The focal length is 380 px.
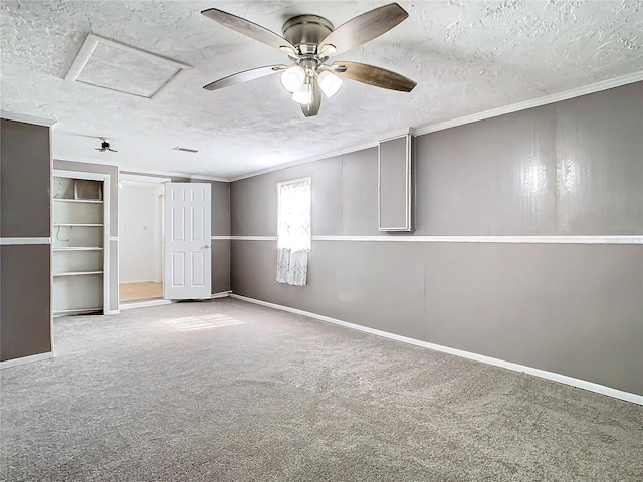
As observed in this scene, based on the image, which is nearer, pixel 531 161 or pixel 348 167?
pixel 531 161

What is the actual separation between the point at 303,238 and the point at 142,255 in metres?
5.53

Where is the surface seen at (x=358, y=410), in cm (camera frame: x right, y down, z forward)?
(25, 115, 256)

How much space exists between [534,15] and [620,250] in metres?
1.86

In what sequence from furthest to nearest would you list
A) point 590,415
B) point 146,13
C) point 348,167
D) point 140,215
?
point 140,215 > point 348,167 > point 590,415 > point 146,13

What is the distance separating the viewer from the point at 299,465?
1.94m

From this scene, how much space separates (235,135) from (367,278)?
2311 millimetres

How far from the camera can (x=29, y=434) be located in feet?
7.38

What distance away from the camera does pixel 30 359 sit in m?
3.55

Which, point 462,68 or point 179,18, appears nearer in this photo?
point 179,18

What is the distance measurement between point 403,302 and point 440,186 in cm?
135

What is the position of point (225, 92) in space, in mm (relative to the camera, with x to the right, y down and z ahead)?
(-766, -1184, 3010)

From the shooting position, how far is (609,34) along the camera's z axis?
2129 millimetres

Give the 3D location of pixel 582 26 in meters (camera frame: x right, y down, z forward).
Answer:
(1.42, -1.17, 2.05)

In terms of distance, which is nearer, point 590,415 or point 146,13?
point 146,13

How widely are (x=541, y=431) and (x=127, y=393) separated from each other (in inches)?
113

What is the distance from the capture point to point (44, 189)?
12.0 feet

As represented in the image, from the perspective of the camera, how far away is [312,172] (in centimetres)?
548

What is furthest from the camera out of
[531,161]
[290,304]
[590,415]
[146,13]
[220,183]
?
[220,183]

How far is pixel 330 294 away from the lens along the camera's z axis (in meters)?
5.21

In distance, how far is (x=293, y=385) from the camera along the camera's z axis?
2990 millimetres

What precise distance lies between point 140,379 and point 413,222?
3016 millimetres

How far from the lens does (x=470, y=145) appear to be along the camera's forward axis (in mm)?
3678
